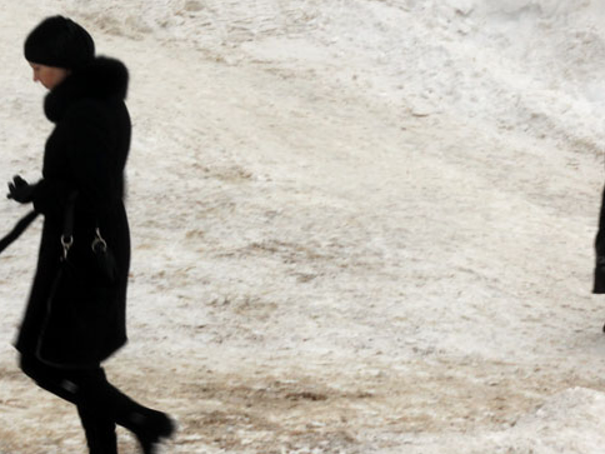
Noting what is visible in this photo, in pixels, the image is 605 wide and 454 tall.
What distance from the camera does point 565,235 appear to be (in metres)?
15.2

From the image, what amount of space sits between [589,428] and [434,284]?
4.21 m

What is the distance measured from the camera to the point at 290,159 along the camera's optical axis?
55.8 ft

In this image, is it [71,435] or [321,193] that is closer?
[71,435]

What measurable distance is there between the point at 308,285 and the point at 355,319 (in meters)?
0.83

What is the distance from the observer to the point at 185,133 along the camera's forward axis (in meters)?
17.5

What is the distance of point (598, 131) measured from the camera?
60.1ft

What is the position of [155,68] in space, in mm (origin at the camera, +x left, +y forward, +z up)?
(1004, 19985, 1085)

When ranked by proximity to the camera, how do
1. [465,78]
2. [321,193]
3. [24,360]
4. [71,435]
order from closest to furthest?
[24,360]
[71,435]
[321,193]
[465,78]

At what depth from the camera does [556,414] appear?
975 cm

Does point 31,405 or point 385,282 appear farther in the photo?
point 385,282

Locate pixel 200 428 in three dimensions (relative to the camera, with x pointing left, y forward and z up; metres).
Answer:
(0.35, 10.05, -0.69)

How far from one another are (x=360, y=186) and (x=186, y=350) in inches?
161

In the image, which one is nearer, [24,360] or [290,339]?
[24,360]

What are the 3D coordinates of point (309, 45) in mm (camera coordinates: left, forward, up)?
(-49, 20792, 1290)

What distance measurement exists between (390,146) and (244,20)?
4.17 meters

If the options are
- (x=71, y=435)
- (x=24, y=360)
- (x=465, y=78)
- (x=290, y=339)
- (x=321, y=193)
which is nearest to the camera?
(x=24, y=360)

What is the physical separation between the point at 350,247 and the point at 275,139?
3.18 meters

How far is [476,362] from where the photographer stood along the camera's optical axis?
11.9 meters

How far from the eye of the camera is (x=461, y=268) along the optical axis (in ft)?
46.1

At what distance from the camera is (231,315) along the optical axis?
13073 mm

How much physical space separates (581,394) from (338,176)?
6566 mm

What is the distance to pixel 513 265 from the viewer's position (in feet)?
46.6
